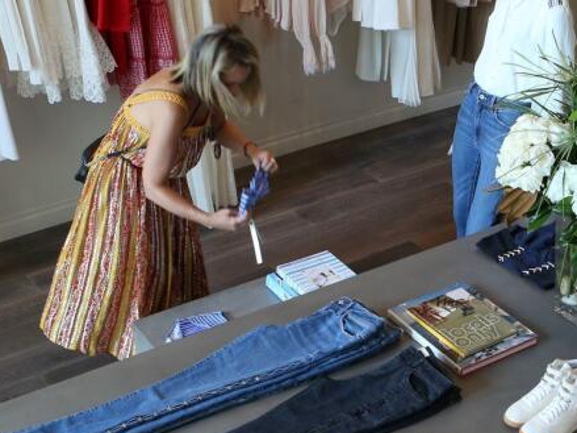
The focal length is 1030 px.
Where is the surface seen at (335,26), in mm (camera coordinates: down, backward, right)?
(-812, -4455, 210)

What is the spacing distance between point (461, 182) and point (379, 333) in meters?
1.28

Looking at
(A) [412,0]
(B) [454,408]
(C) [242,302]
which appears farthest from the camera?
(A) [412,0]

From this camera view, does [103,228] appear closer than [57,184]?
Yes

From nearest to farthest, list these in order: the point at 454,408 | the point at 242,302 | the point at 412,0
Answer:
the point at 454,408 → the point at 242,302 → the point at 412,0

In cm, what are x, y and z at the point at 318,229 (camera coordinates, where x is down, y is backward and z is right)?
(6, -429, 13)

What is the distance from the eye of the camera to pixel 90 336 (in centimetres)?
318

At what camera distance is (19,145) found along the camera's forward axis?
4220 millimetres

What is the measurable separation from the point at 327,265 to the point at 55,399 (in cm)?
93

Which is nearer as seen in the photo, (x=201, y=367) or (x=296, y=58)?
(x=201, y=367)

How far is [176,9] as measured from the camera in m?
3.87

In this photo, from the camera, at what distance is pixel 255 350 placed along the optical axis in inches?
89.5

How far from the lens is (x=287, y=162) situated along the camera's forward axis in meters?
4.87

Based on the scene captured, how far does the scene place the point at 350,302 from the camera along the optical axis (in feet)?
7.88

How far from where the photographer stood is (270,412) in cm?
210

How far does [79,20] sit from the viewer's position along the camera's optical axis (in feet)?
11.9

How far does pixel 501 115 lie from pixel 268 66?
1799 millimetres

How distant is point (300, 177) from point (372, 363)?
8.34 feet

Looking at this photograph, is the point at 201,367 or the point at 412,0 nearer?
the point at 201,367

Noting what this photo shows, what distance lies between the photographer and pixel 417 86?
4.62 m

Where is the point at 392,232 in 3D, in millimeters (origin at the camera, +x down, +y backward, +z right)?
(65, -4242, 433)

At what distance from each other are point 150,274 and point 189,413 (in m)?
1.08

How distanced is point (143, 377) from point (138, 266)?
2.78ft
